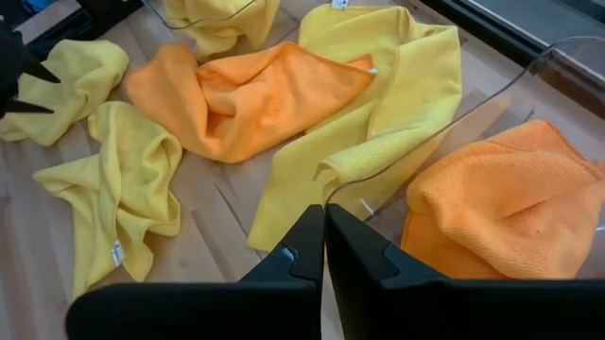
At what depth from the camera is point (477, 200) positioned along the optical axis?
245mm

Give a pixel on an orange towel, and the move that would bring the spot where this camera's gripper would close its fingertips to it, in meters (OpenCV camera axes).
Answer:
(500,197), offset (0.149, 0.006, 0.135)

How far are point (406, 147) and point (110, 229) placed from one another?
0.332m

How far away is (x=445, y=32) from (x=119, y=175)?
0.413 meters

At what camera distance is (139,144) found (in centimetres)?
40.5

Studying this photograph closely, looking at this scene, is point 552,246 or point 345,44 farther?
point 345,44

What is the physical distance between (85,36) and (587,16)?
1736mm

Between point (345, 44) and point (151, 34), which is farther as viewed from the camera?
point (151, 34)

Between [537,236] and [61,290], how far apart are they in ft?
1.612

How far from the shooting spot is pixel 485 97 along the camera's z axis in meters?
0.336

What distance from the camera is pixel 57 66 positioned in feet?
1.520

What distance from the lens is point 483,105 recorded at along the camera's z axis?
0.333m

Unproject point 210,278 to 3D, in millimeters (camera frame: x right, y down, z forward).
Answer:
(-97, 119, 331)

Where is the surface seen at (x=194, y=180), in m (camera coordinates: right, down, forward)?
(-0.132, 0.016, 0.382)

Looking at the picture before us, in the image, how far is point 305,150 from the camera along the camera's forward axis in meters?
0.335

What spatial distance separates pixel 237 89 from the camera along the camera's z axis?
37.0cm

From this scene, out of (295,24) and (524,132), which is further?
(295,24)

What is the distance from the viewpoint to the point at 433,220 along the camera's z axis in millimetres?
246
